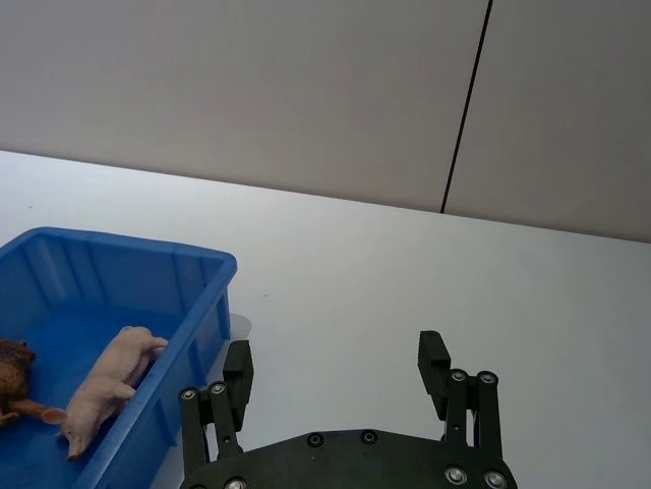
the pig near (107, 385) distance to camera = 26 centimetres
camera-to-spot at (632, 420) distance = 29 centimetres
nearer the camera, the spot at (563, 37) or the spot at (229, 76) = the spot at (563, 37)
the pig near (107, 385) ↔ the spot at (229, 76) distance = 38 centimetres
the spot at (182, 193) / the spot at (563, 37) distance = 47 centimetres
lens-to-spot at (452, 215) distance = 54 centimetres
